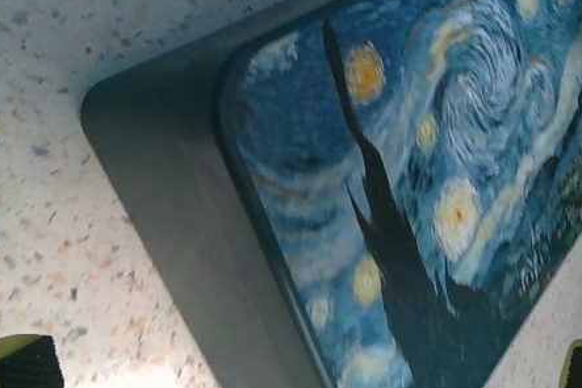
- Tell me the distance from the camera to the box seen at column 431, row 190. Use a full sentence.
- In camera coordinates, the box seen at column 431, row 190 has a depth of 5.3 inches.
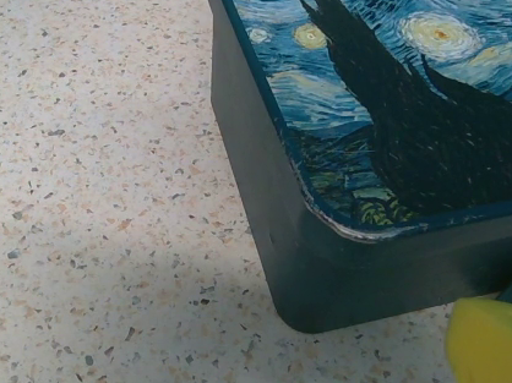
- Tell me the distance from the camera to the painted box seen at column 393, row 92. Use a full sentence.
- In camera coordinates, the painted box seen at column 393, row 92 has a depth of 5.2 inches.
